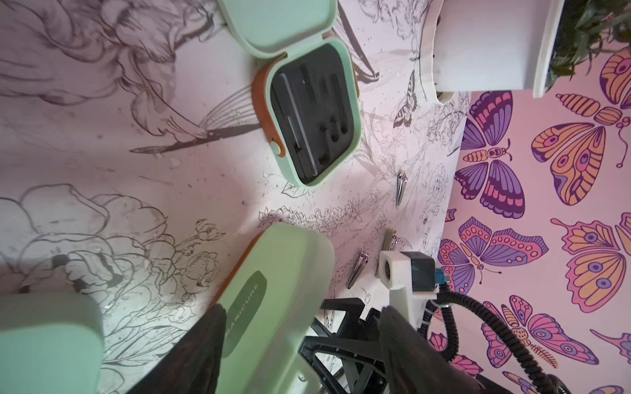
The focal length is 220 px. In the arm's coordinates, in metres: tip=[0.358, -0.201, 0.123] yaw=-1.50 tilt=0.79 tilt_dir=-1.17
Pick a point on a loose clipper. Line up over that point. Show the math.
Loose clipper: at (401, 184)
Where the gripper would land: (209, 238)
Gap right in the picture: about 0.312 m
Gap up in the picture: about -0.003 m
Picture right, in the arm's axes = (cos(yaw), sin(yaw)) = (cos(-1.50), sin(-1.50)) = (0.071, -0.997)
Picture up, in the arm's axes = (-sin(yaw), cos(yaw)) = (0.997, 0.071)
Move = gap right * picture right + gap up * picture up = 0.312 * (0.071, -0.997) + (-0.003) * (0.997, 0.071) = (0.019, -0.311) m
New position = tip + move = (0.358, -0.201) + (0.019, -0.311) = (0.377, -0.512) m
Distance to move = sqrt(0.019^2 + (-0.311)^2) = 0.312 m
Lined up before the move (within 0.02 m)? 0.312 >= 0.02, so no
